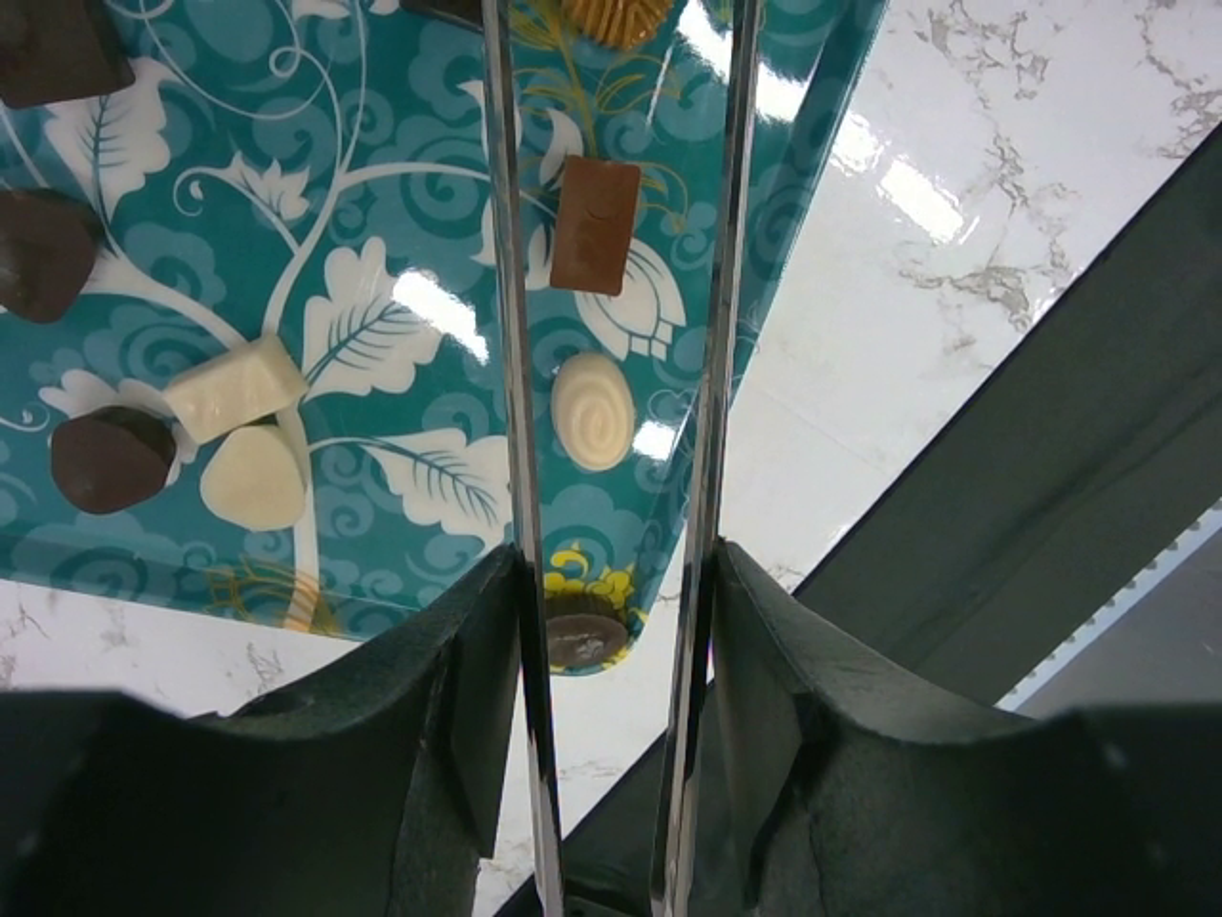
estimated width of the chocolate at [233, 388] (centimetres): 2.1
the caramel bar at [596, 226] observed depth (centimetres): 20.5
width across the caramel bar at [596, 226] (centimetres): 2.1
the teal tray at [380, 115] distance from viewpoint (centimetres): 20.1
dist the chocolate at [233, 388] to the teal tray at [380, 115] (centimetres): 8.8
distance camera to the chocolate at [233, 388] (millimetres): 217
